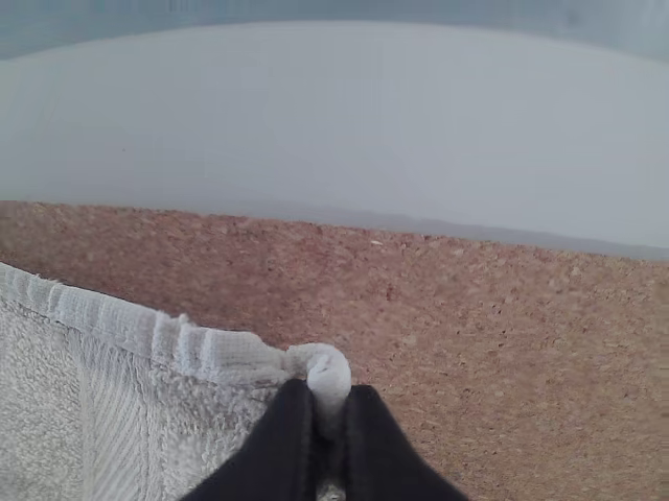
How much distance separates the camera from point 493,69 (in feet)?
0.45

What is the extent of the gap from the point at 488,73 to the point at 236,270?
8.0 cm

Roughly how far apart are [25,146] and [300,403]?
137 mm

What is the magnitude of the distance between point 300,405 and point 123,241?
0.08m

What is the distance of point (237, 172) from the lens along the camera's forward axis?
143 millimetres

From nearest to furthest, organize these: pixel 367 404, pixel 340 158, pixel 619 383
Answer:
pixel 367 404 → pixel 619 383 → pixel 340 158

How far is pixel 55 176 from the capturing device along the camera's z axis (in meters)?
0.15

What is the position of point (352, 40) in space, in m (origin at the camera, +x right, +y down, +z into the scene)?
(0.003, -0.060, 0.143)

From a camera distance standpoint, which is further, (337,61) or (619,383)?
(337,61)

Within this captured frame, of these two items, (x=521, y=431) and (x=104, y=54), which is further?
(x=104, y=54)

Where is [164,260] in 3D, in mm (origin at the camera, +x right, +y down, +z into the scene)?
(-44, -1, 137)

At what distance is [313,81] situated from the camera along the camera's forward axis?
143 millimetres

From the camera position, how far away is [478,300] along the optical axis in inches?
4.86

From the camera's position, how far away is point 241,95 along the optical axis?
146 mm

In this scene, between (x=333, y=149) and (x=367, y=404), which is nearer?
(x=367, y=404)

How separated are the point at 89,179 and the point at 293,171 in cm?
6.2

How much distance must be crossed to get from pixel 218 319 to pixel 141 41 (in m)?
0.09

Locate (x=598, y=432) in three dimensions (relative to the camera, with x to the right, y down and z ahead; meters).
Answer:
(0.059, 0.039, 0.115)

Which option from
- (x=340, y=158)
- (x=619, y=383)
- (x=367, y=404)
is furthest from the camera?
(x=340, y=158)

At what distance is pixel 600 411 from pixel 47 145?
17.3 centimetres

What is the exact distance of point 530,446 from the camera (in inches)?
4.61

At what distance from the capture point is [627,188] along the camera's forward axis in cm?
12.6

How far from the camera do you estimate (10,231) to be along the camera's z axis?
148mm
